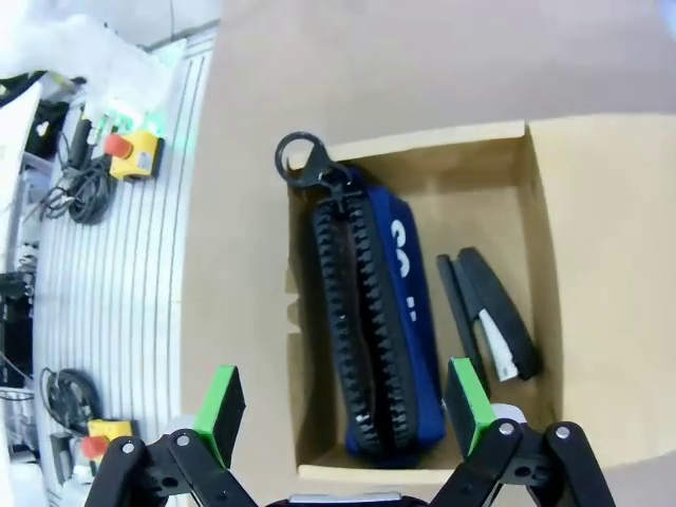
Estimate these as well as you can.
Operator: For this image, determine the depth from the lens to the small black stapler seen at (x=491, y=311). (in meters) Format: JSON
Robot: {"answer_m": 0.279}
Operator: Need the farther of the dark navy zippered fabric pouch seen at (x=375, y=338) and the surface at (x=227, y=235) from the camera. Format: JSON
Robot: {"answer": "surface at (x=227, y=235)"}
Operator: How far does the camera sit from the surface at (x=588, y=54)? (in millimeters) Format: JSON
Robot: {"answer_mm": 303}
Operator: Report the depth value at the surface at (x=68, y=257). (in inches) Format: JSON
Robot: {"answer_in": 26.5}
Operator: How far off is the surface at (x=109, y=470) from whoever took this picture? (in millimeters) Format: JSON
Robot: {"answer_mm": 78}
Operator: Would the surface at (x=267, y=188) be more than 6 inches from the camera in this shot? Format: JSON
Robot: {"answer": true}
